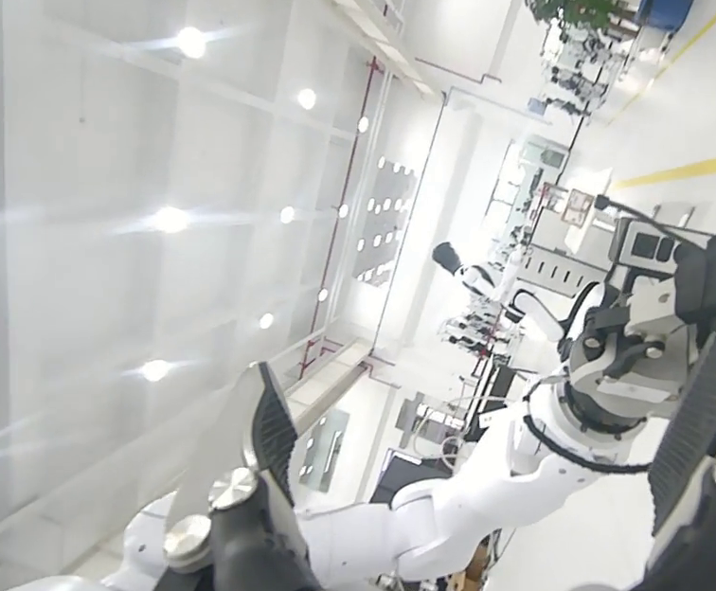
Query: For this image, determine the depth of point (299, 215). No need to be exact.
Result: about 717 cm
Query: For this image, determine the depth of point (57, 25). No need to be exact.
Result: about 402 cm
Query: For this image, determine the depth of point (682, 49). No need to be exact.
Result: about 379 cm
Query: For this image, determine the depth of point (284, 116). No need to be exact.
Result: about 631 cm
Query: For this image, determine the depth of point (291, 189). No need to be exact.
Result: about 687 cm
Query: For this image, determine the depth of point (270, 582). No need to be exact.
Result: about 8 cm
